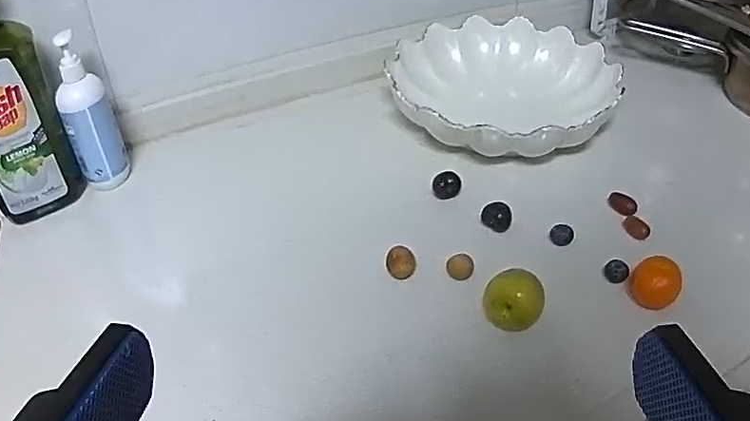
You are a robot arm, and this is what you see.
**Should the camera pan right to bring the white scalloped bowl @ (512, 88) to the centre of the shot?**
yes

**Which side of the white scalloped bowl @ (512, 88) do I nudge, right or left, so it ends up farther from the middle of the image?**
left

